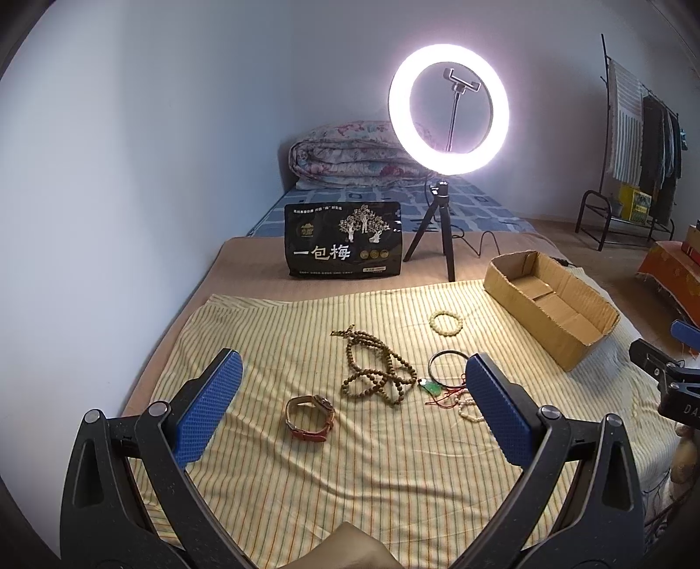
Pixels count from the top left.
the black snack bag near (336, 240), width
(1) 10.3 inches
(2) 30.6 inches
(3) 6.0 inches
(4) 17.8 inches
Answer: (3) 6.0 inches
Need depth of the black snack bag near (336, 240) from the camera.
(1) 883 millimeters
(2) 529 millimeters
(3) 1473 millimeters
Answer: (2) 529 millimeters
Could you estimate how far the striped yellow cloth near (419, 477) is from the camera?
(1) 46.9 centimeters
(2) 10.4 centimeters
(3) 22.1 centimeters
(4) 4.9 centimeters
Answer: (3) 22.1 centimeters
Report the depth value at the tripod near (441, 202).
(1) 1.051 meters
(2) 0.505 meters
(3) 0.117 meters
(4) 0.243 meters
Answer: (2) 0.505 meters
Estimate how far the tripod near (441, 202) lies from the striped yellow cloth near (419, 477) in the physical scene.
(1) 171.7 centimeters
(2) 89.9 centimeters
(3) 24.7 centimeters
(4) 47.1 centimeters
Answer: (4) 47.1 centimeters
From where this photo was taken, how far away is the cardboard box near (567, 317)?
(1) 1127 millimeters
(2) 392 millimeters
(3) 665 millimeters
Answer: (2) 392 millimeters
